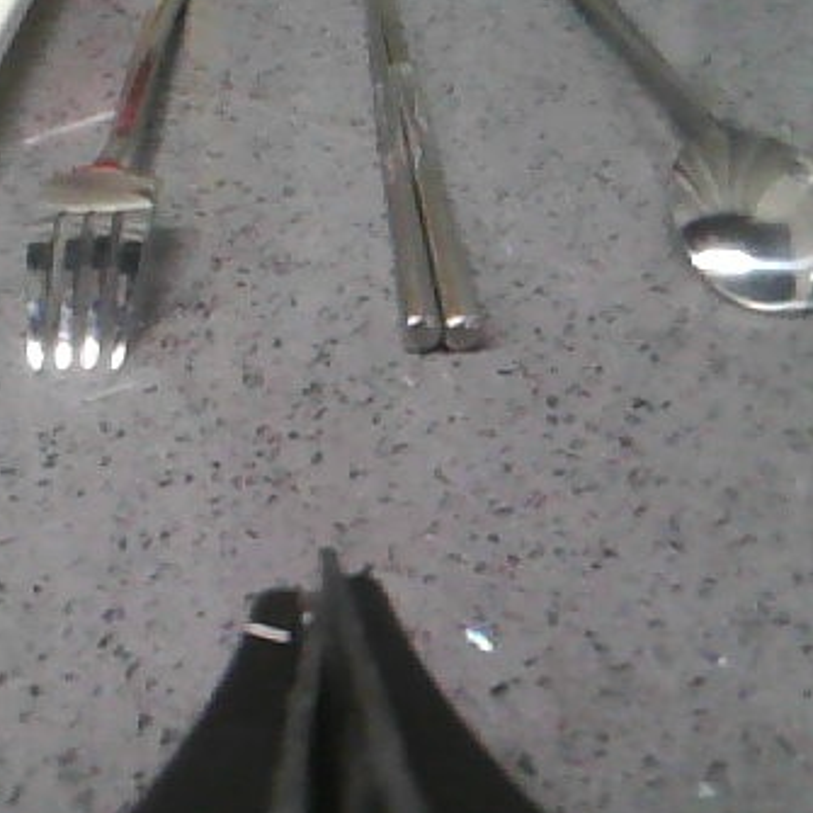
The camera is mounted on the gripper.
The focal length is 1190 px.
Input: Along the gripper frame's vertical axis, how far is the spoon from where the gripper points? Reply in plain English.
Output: Nudge it 0.8 cm up.
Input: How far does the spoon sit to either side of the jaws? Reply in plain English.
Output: Roughly 9.0 cm to the right.
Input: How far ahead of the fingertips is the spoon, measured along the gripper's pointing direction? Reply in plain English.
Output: Still 14.2 cm.
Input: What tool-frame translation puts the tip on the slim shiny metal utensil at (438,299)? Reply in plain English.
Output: Shift 2.2 cm to the right, 0.1 cm up and 11.7 cm forward.
